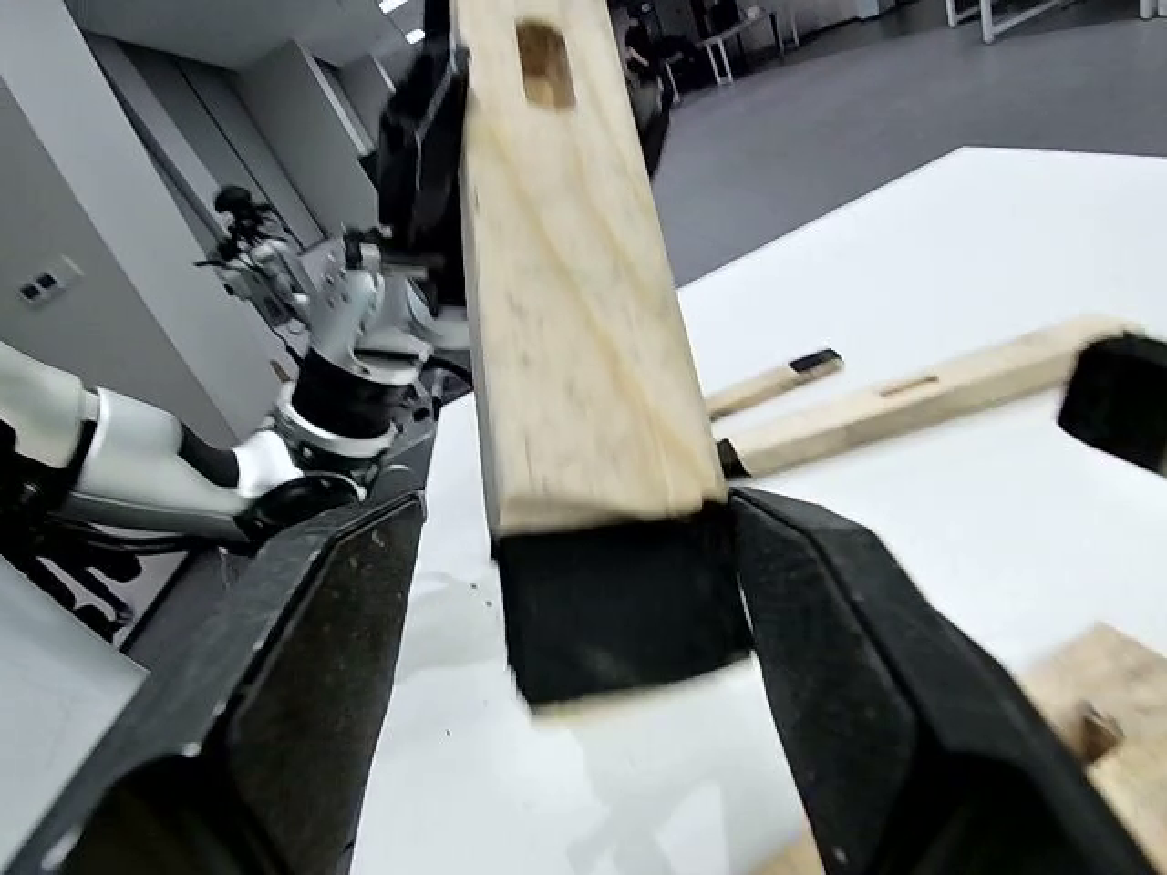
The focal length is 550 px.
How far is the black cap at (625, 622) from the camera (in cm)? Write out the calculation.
Real size ≈ 2.8 cm
Edge pixels: (610, 525), (636, 689)
Size in pixels = √((636 − 610)² + (689 − 525)²) = 166 px
Depth = focal length × real size ÷ size in pixels = 550 × 2.8 ÷ 166 = 9.3 cm
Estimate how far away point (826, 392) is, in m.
0.396
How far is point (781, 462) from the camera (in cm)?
34.9
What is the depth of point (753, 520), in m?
0.088
